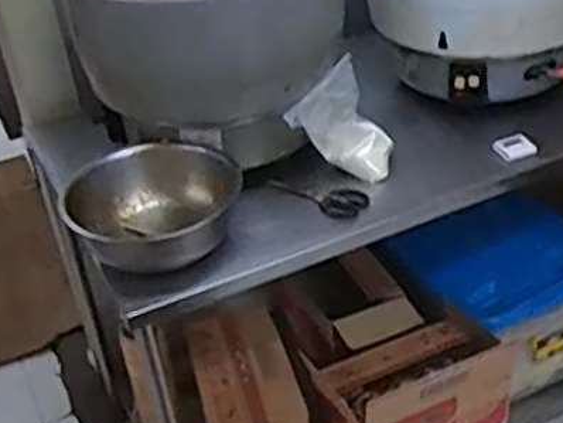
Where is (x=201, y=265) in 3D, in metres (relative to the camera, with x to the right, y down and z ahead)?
(-0.121, 0.082, 1.304)

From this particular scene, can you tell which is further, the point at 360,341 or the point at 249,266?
the point at 360,341

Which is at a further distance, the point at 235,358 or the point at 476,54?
the point at 235,358

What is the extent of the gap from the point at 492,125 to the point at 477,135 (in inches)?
1.84

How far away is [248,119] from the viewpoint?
4.579ft

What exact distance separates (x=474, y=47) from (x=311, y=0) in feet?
1.066

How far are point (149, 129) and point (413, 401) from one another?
2.254ft

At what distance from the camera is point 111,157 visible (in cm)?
138.7

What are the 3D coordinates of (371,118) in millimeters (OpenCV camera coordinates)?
(160, -165, 1540)

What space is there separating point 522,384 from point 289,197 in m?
0.724

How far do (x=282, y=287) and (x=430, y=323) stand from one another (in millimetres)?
343

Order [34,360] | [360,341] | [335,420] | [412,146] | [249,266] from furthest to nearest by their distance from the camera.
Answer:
[34,360] > [360,341] > [335,420] > [412,146] > [249,266]

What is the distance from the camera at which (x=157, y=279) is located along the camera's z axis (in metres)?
1.296

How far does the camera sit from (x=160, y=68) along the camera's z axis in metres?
1.381

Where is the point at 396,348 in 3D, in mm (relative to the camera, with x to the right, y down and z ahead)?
(236, 281, 1745)

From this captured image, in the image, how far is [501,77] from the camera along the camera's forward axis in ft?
5.060

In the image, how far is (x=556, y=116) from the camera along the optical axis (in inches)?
62.23

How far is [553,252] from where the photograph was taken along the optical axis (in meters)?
1.774

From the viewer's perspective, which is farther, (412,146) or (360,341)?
(360,341)

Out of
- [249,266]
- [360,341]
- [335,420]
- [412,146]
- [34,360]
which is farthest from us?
[34,360]

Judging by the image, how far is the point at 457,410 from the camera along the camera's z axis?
1.647m

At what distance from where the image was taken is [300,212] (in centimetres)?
140.9

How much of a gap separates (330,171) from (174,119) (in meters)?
0.277
